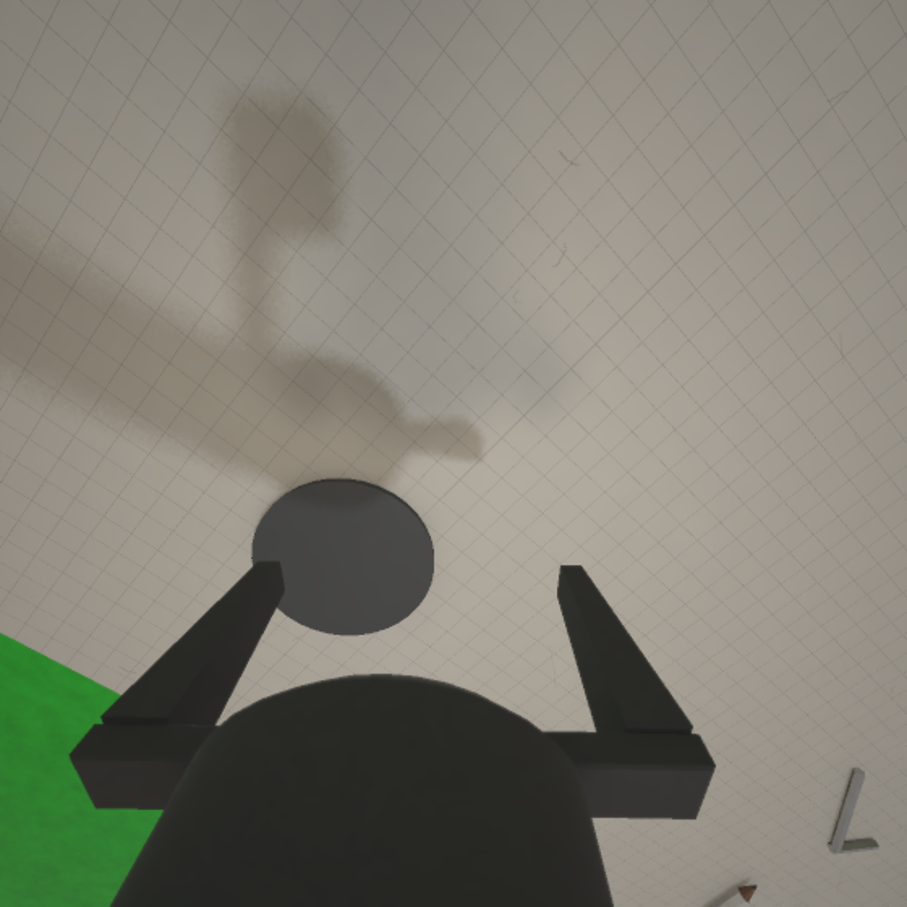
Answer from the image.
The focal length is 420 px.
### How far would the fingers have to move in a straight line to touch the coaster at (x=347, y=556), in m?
about 0.095 metres

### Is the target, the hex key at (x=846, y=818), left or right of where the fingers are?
right

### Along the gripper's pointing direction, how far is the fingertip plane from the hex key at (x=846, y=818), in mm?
about 77 millimetres

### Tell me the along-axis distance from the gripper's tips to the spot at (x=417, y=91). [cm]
about 8.4 centimetres

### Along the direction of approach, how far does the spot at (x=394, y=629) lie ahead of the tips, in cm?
about 7.5 centimetres

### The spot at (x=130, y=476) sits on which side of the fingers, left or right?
left

